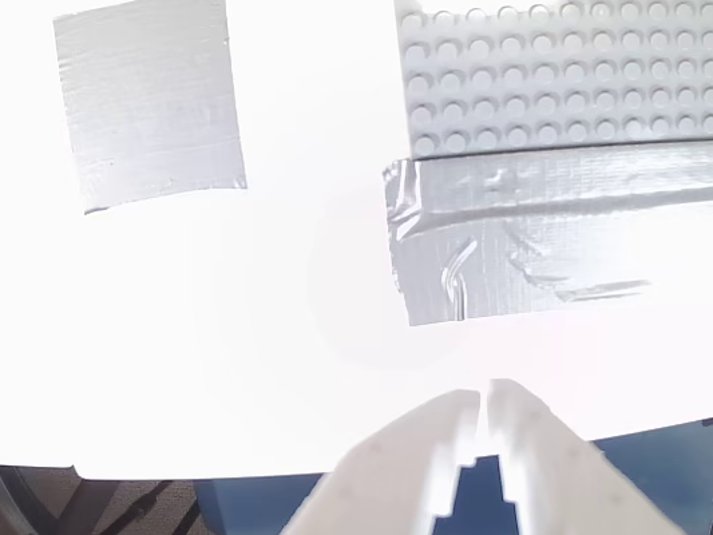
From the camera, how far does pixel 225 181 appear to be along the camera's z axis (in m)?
0.195

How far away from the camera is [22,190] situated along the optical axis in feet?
0.648

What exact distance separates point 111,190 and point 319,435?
0.332 feet

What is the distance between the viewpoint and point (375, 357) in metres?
0.217

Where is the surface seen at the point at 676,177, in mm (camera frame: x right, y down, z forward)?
(92, -26, 192)

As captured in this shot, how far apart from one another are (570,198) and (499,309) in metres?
0.039

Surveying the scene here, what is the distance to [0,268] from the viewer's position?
0.208 meters

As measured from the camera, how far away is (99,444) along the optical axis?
0.234 metres

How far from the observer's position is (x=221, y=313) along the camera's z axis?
0.694 ft

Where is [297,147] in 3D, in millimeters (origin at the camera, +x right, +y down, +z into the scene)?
(-16, -32, 191)

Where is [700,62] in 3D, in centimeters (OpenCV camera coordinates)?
(9.6, -5.8, 17.7)

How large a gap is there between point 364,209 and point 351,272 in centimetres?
1.9

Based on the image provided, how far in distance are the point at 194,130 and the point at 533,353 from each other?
0.120 m

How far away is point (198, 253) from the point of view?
0.204 metres

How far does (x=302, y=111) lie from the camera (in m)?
0.187

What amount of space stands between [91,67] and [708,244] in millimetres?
190

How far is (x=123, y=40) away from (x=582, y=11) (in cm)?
12.3

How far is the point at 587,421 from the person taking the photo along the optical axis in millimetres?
229
